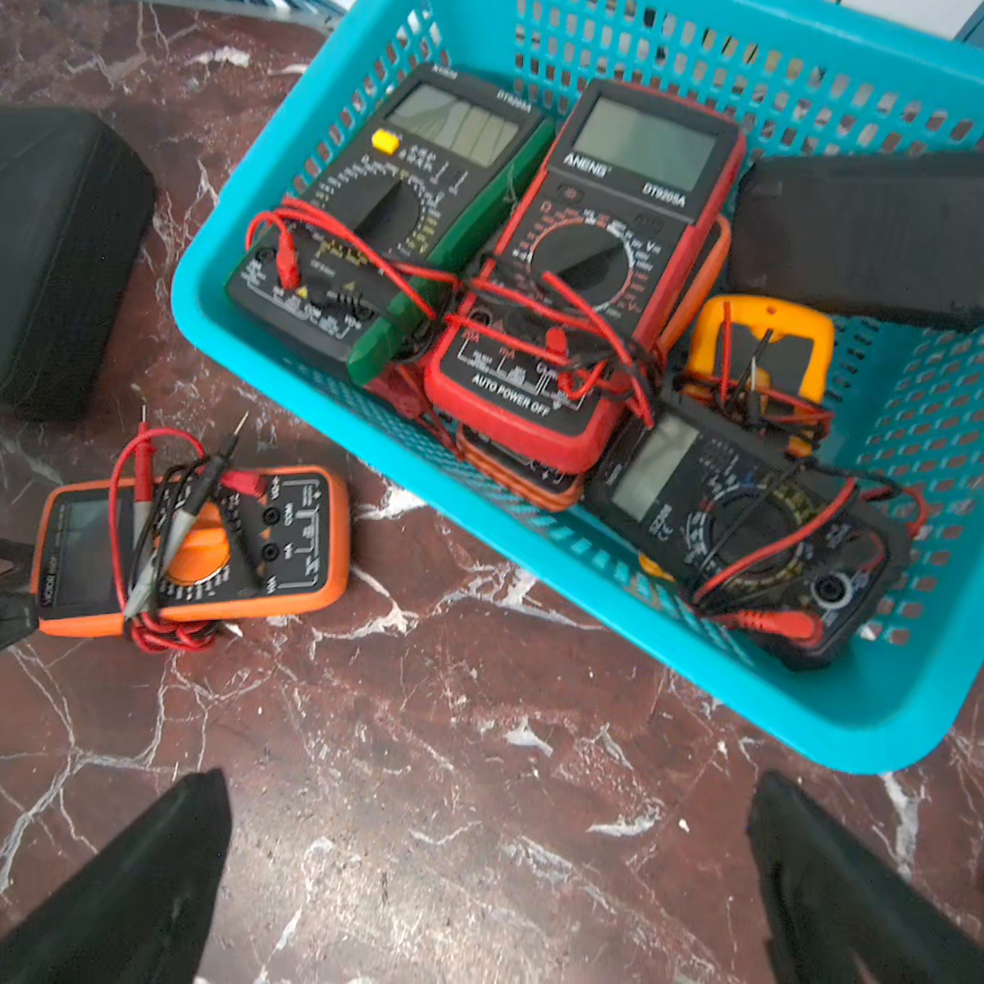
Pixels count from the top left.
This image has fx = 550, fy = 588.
Claim one: the red meter sits left of the green multimeter. Claim two: the red meter sits right of the green multimeter. Which claim is true, the first claim or the second claim?
Answer: the second claim
As the camera sees it, are both 'the gripper isn't left of the red meter' and 'the red meter isn't right of the gripper' true?
Answer: no
If this photo were rotated 90 degrees clockwise, would the teal basket located at (977,415) end up nearer the bottom or top?
Answer: bottom
